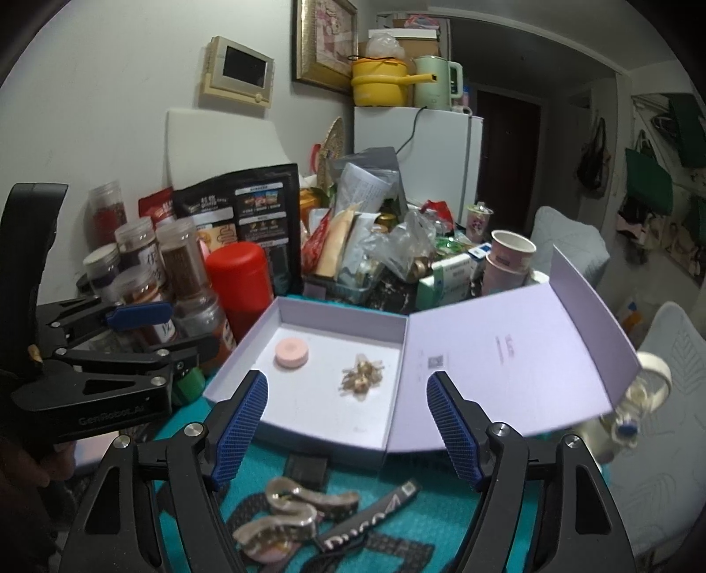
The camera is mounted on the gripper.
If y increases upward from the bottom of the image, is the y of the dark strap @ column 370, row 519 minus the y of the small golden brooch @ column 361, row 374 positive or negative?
negative
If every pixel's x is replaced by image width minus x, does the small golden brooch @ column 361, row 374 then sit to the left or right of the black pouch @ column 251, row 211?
left
